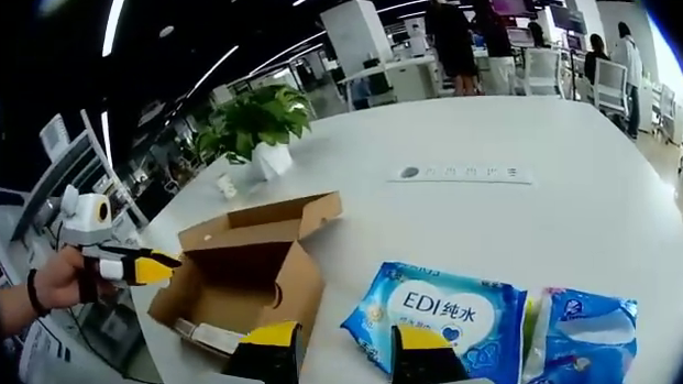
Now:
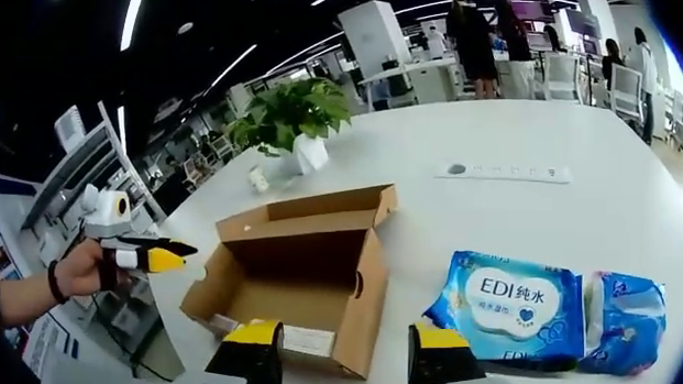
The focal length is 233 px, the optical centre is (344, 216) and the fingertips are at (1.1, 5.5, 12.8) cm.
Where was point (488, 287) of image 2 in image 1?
[412, 302]
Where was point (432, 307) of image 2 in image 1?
[347, 320]
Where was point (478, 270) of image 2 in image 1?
[406, 282]
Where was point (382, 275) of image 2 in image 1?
[312, 285]
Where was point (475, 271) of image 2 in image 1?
[402, 283]
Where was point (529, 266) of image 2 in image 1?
[462, 280]
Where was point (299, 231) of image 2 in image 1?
[242, 242]
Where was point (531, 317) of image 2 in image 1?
[456, 337]
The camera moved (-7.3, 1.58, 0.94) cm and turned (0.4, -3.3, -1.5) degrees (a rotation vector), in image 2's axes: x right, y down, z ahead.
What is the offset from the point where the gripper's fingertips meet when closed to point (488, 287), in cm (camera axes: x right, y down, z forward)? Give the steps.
In image 1: (412, 302)
Lens distortion: too large to triangulate
Depth by eye ≈ 20.5 cm
Right of the camera ≈ 15.3 cm
Down from the camera ≈ 7.6 cm
From the fingertips = (right, down, depth) − fingertips = (15.3, 7.6, 20.5) − (1.1, 5.5, 12.8) = (14.2, 2.1, 7.7) cm
Between the fingers? no
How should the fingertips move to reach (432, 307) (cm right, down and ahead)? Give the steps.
In image 1: (347, 320)
Lens distortion: too large to triangulate
Depth by eye ≈ 20.2 cm
Right of the camera ≈ 8.5 cm
Down from the camera ≈ 8.8 cm
From the fingertips = (right, down, depth) − fingertips = (8.5, 8.8, 20.2) − (1.1, 5.5, 12.8) = (7.4, 3.3, 7.4) cm
Between the fingers? no
